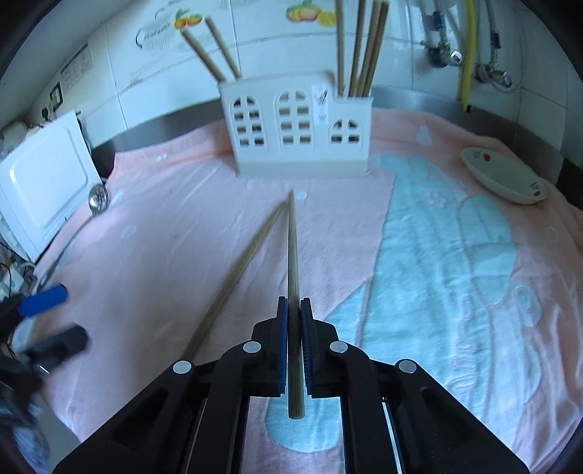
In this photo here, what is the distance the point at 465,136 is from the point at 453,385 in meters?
0.44

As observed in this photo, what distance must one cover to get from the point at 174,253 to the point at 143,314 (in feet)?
0.24

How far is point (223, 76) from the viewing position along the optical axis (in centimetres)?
21.1

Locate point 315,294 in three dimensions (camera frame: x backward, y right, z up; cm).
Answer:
(-16.1, 1.8, -3.4)

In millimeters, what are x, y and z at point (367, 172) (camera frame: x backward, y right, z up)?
(-287, 106, 104)

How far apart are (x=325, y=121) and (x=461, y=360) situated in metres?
0.27

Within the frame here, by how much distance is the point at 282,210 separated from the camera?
0.24 meters

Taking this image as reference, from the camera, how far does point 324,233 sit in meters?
0.21

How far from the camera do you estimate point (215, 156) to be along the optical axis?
1.285 feet

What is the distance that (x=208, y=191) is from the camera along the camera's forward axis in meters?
0.29

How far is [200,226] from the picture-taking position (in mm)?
237

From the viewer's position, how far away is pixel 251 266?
0.19 meters

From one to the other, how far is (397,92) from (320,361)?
0.44 meters

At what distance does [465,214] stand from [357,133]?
168mm

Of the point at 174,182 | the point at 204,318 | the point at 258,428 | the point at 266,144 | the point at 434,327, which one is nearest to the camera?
the point at 258,428

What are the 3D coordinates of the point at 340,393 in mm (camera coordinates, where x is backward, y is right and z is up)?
(-65, 17, -51)

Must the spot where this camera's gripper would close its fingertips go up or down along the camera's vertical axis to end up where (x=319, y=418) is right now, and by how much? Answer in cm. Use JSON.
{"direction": "down", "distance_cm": 6.0}

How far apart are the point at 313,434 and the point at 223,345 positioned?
8.3 centimetres

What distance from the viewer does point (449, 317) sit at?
0.424ft

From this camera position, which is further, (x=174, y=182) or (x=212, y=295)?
(x=174, y=182)

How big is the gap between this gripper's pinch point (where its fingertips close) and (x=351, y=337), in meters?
0.04

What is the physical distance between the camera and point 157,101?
358 mm

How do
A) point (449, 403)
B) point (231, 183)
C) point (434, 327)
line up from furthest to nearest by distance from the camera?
point (231, 183), point (434, 327), point (449, 403)

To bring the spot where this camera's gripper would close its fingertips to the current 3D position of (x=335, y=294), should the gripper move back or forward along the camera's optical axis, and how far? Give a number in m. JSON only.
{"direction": "forward", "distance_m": 0.030}

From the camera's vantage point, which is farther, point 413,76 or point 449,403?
point 413,76

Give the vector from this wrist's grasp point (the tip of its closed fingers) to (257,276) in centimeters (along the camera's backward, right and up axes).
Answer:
(-4.9, -2.8, 1.4)
